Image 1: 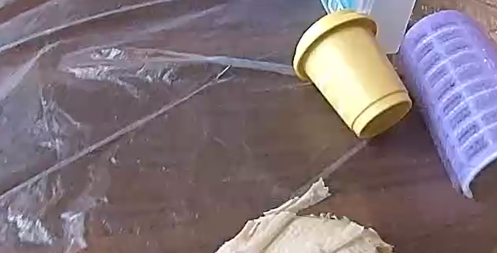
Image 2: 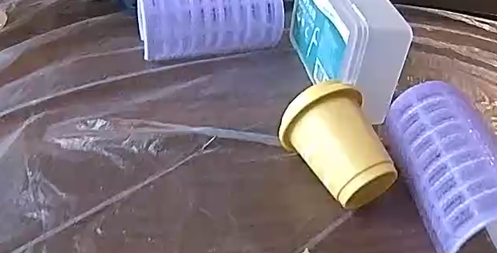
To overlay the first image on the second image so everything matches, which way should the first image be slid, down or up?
Down.
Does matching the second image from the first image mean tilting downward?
No.
